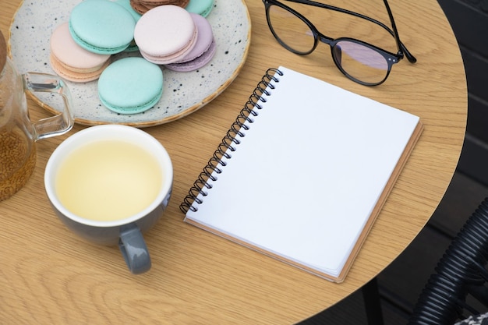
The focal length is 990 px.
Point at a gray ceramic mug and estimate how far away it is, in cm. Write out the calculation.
Location: (107, 176)
Endpoints: (82, 131), (150, 265)
Apparent size = sqrt((150 - 82)^2 + (265 - 131)^2) = 150 px
Physical size ≈ 10.8 cm
Distance = focal length * physical size / apparent size = 990 * 10.8 / 150 = 71.3 cm
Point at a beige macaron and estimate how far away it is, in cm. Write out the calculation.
Location: (74, 58)
Endpoints: (51, 39), (98, 76)
Apparent size = sqrt((98 - 51)^2 + (76 - 39)^2) = 60 px
Physical size ≈ 4.9 cm
Distance = focal length * physical size / apparent size = 990 * 4.9 / 60 = 80.8 cm
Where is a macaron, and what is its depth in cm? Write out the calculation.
Location: (130, 86)
Endpoints: (98, 93), (162, 78)
Apparent size = sqrt((162 - 98)^2 + (93 - 78)^2) = 66 px
Physical size ≈ 5.2 cm
Distance = focal length * physical size / apparent size = 990 * 5.2 / 66 = 78.0 cm
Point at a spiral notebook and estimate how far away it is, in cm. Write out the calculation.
Location: (304, 172)
Endpoints: (203, 228), (409, 114)
Apparent size = sqrt((409 - 203)^2 + (228 - 114)^2) = 235 px
Physical size ≈ 18.3 cm
Distance = focal length * physical size / apparent size = 990 * 18.3 / 235 = 77.1 cm
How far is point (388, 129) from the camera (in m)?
0.794
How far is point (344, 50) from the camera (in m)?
0.835
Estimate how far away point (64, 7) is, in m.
0.853
